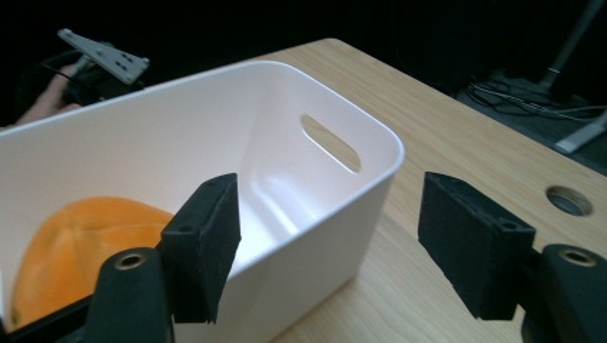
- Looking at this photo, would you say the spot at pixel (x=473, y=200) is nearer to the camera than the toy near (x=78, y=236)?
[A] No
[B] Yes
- B
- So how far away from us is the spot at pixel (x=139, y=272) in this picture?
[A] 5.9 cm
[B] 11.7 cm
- A
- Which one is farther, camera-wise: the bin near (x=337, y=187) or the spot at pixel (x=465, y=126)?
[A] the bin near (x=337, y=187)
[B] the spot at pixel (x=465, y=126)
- B
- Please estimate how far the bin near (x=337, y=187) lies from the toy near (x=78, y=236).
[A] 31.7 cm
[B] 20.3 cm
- B
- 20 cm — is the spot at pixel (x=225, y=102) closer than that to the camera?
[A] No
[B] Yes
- A
